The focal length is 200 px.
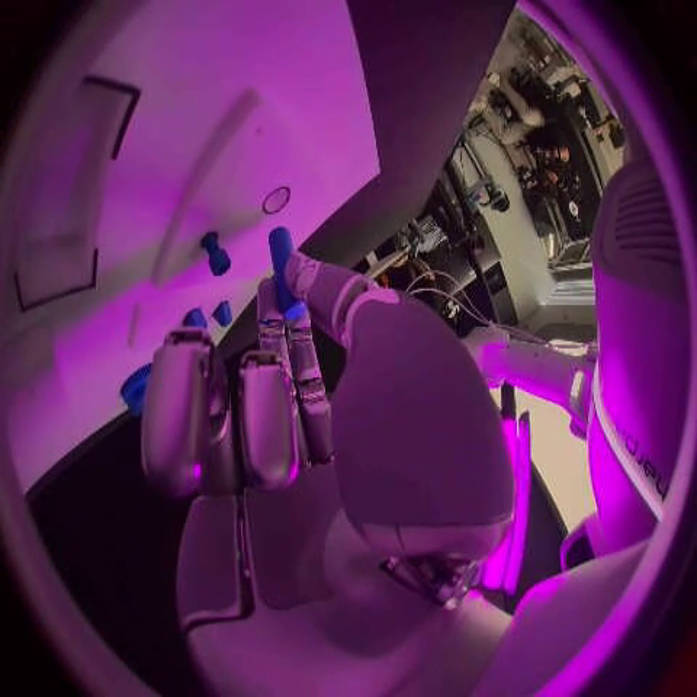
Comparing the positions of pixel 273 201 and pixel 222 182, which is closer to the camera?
pixel 222 182

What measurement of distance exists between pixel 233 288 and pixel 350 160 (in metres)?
0.153

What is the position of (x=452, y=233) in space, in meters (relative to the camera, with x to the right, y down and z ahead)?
(0.322, -0.272, 0.495)

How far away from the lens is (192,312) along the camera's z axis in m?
0.148

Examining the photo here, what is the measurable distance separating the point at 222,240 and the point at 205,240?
0.017 meters

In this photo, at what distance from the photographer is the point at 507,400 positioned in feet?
1.442

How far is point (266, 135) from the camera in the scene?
0.074 m

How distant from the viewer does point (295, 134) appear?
0.086m

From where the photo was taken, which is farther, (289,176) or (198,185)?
(289,176)

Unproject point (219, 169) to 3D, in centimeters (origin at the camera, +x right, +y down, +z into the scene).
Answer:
(-6.1, -7.0, 7.0)

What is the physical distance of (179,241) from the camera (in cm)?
8.3

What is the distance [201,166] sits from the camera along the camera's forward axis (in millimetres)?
61

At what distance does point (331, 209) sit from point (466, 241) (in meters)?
0.476

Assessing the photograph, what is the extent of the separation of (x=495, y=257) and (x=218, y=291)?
5.385 ft

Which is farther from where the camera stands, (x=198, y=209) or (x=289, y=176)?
(x=289, y=176)

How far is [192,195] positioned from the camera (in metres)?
0.069

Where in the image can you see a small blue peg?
[279, 251]

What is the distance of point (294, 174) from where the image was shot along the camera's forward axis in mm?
114
